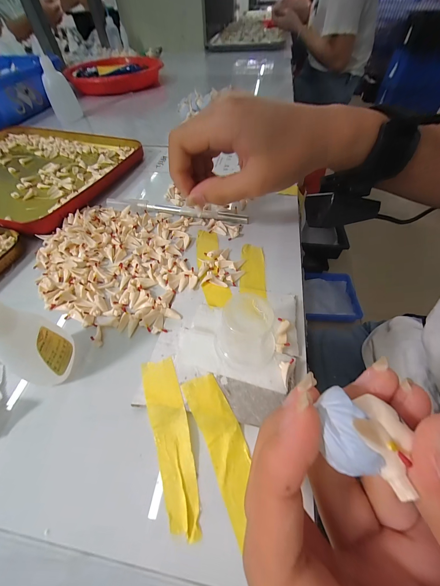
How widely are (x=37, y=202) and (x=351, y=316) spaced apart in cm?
103.9

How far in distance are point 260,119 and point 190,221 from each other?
0.346ft

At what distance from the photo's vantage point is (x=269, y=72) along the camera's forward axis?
863 mm

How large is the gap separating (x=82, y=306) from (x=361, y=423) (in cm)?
18.2

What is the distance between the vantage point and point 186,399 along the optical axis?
0.135 metres

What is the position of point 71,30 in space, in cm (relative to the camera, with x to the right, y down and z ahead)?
(-61.2, -108.0, 97.3)

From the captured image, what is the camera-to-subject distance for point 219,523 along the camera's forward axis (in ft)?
0.349

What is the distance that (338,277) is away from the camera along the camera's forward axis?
3.617ft

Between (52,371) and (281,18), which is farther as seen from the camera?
(281,18)

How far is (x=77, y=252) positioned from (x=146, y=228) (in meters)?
0.064

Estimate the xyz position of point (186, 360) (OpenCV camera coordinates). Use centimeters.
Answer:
(-2.1, 4.2, 14.9)

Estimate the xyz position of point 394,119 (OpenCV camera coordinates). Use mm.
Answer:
(123, -122, 167)

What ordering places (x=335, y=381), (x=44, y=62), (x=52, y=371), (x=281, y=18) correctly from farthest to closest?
1. (x=281, y=18)
2. (x=44, y=62)
3. (x=335, y=381)
4. (x=52, y=371)

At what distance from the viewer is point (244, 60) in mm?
788

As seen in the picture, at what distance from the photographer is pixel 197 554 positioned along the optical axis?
0.101 metres

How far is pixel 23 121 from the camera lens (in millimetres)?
439

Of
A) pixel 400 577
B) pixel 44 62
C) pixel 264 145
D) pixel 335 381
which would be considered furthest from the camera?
pixel 44 62

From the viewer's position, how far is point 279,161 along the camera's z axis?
0.164 meters

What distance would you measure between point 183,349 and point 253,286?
0.072 meters

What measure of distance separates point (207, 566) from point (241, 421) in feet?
0.185

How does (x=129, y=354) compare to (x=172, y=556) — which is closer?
(x=172, y=556)

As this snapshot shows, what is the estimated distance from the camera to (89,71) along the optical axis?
0.534 meters

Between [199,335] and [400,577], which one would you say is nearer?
[400,577]
